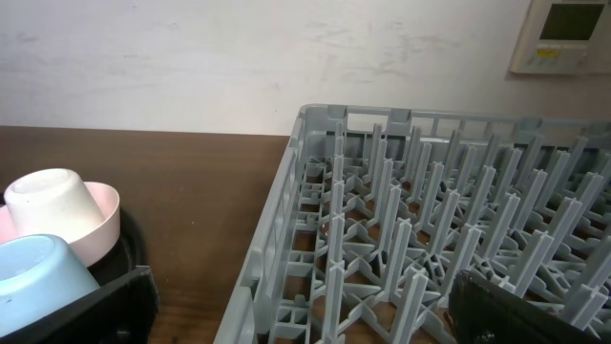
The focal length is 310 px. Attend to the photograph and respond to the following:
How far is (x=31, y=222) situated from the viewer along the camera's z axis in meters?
0.27

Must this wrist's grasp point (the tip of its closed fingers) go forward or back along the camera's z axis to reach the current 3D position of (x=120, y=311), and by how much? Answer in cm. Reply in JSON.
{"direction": "back", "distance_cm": 1.8}

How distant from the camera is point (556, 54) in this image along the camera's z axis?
1.674 feet

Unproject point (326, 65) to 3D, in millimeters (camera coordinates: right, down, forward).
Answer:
(42, -191, 562)

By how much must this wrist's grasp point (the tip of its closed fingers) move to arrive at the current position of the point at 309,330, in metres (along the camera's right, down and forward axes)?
(0.006, 0.089, 0.145)

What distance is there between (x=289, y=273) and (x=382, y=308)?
0.296 ft

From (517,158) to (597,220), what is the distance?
0.422 ft

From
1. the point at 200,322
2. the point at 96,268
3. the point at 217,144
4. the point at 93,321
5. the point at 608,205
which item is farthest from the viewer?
the point at 217,144

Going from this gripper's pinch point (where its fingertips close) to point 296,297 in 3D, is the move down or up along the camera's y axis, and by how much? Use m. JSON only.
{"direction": "down", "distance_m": 0.074}

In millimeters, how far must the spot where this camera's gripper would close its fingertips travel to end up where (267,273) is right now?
140

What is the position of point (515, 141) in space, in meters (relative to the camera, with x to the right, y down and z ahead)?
(0.326, -0.044, 0.472)

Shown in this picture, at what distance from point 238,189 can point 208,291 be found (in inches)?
7.26

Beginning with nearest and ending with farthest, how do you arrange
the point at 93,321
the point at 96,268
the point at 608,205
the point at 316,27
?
the point at 93,321
the point at 96,268
the point at 608,205
the point at 316,27

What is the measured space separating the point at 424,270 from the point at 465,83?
403 mm

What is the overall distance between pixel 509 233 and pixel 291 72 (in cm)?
42.2

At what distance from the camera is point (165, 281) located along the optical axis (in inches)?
11.96

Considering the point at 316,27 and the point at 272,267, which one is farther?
the point at 316,27

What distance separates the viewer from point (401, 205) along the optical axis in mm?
393

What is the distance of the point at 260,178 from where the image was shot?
1.594ft

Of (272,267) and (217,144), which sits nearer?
(272,267)

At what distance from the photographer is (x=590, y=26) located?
19.24 inches

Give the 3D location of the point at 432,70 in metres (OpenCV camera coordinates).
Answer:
(0.232, -0.179, 0.549)

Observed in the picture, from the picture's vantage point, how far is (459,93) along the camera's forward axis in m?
0.57

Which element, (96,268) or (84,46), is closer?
(96,268)

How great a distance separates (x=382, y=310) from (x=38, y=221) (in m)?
0.32

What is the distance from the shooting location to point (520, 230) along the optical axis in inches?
14.04

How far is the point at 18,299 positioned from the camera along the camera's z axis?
19.4 cm
